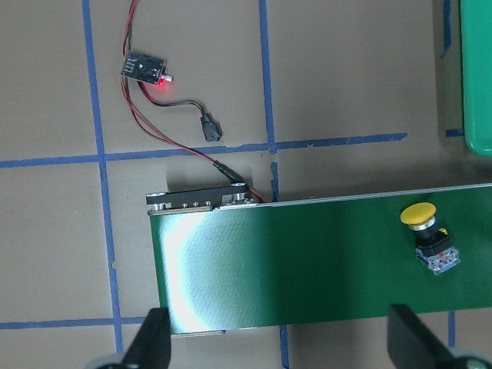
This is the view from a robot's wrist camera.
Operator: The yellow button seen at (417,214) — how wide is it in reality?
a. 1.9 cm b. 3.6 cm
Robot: b
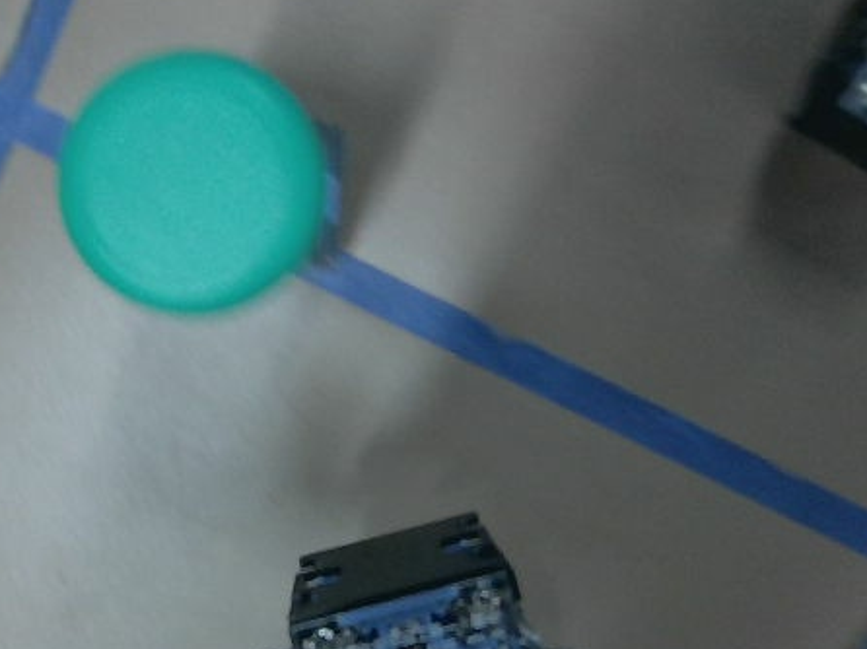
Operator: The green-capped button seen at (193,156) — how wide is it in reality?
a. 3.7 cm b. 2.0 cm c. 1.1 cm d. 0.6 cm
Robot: a
